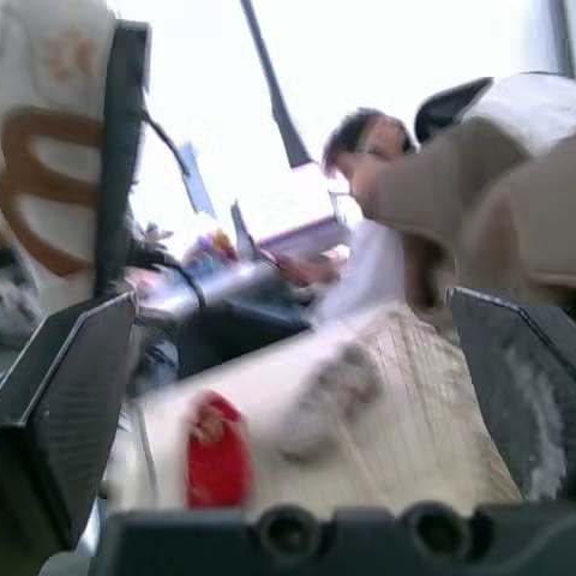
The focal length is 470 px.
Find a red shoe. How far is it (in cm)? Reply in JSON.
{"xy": [219, 467], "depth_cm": 47.5}
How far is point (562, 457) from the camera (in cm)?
6.5
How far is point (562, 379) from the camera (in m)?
0.065
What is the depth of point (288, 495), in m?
0.457
